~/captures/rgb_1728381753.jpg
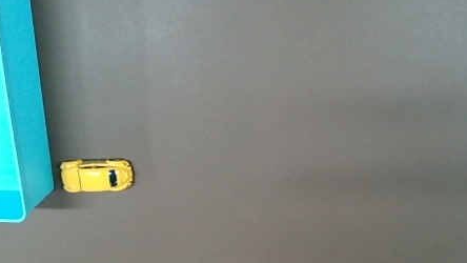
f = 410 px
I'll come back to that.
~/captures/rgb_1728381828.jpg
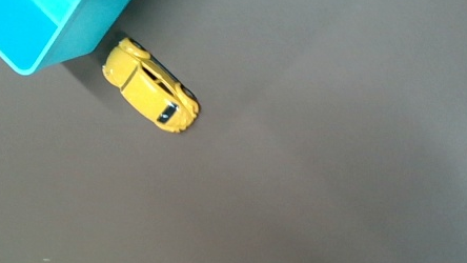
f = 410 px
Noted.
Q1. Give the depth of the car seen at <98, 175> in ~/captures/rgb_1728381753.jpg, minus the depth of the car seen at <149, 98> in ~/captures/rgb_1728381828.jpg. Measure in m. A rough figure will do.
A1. 0.19 metres.

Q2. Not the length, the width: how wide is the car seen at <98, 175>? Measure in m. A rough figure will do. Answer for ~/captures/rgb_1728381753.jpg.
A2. 0.05 metres.

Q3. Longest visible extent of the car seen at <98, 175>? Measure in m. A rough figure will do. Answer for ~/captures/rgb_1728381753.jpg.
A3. 0.11 metres.

